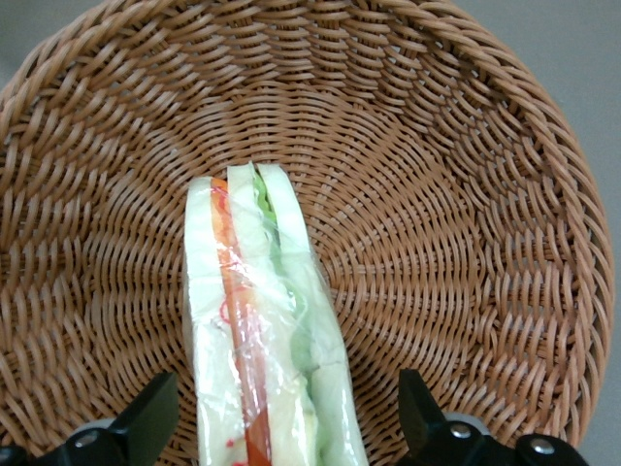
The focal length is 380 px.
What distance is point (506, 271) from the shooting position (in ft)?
0.65

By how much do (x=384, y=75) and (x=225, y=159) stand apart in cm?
9.5

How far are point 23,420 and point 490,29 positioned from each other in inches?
12.67

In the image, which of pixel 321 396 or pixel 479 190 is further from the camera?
pixel 479 190

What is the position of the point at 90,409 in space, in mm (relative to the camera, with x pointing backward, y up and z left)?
(-192, -88, 115)

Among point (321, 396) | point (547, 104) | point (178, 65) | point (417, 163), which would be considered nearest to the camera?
point (321, 396)

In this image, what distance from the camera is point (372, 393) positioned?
20.8cm

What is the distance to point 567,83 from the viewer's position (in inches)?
8.98

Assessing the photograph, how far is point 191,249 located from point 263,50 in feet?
0.36

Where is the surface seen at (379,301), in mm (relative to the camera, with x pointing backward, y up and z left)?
(-210, -35, -37)

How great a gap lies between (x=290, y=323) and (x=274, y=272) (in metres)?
0.02

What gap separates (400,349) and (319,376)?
0.10 meters

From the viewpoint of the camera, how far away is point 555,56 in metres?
0.23

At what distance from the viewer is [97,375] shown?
201 millimetres

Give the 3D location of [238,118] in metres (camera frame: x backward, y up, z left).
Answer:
(-0.207, 0.066, 0.041)

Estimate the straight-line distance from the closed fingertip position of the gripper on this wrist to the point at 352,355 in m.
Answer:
0.06

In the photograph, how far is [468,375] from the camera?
204 mm

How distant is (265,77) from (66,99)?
9.5cm

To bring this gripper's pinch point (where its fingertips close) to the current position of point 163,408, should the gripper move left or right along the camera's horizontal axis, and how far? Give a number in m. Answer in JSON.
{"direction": "left", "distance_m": 0.040}

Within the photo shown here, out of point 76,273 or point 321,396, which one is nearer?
point 321,396

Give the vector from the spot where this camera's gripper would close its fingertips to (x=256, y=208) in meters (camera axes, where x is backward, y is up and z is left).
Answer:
(-0.001, 0.066, 0.013)

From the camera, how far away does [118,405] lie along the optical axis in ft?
0.66

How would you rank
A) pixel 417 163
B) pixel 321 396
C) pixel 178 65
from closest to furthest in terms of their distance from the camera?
pixel 321 396 → pixel 178 65 → pixel 417 163

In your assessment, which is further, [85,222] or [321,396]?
[85,222]

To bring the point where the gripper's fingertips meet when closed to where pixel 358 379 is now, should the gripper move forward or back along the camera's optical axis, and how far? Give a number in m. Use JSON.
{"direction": "forward", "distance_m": 0.045}

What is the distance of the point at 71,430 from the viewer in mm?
183

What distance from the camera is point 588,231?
0.556 ft
